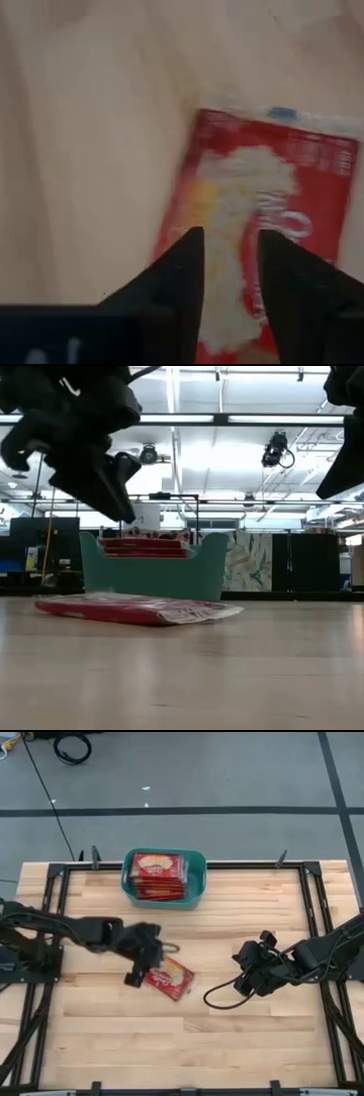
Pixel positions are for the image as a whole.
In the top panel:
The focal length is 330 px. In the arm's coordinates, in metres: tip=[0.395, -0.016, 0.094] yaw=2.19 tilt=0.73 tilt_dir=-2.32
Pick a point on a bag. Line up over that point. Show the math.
Bag: at (286, 194)
Going straight down, the gripper lands at: (252, 276)
Offset right in the picture ≈ 0.024 m
Offset up in the picture ≈ 0.048 m
Picture right, in the arm's axes = (cos(yaw), sin(yaw)) = (cos(2.19), sin(2.19)) = (-0.580, 0.814)
Picture up, in the arm's axes = (-sin(yaw), cos(yaw)) = (-0.814, -0.580)
Move = offset right × picture right + offset up × picture up = 0.024 × (-0.580, 0.814) + 0.048 × (-0.814, -0.580) = (-0.053, -0.008) m
Goal = tip + move = (0.395, -0.016) + (-0.053, -0.008) = (0.342, -0.024) m
Length of the move = √((-0.053)² + (-0.008)²) = 0.054 m
Already lined up (within 0.02 m)? 0.054 ≥ 0.02, so no
